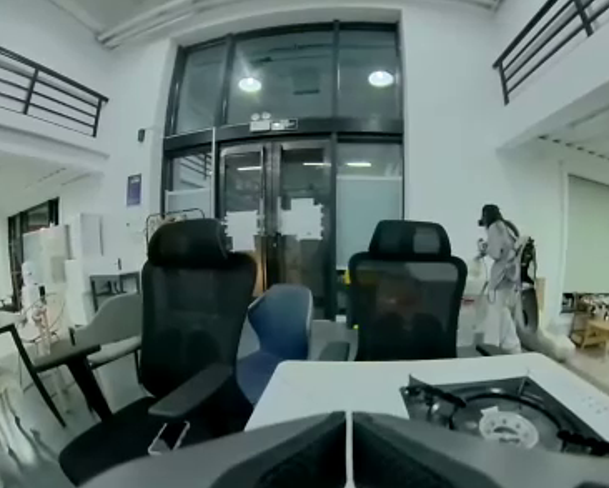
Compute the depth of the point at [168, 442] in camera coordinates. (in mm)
605

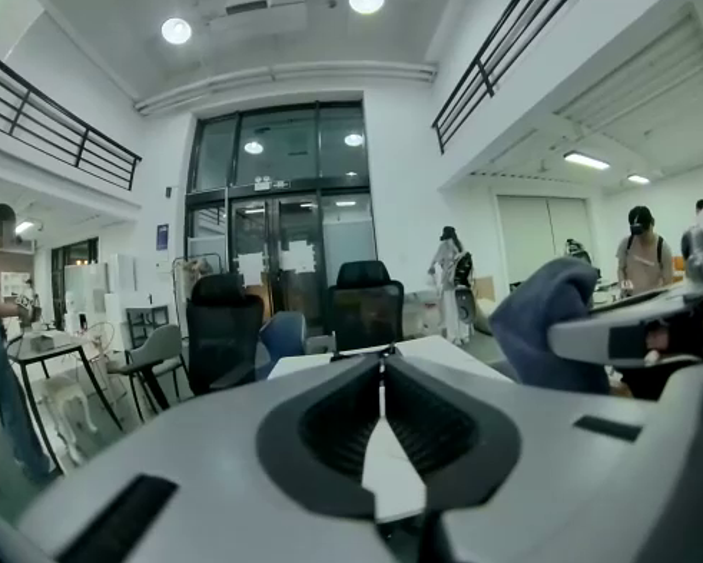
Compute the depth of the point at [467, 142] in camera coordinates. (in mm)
2309

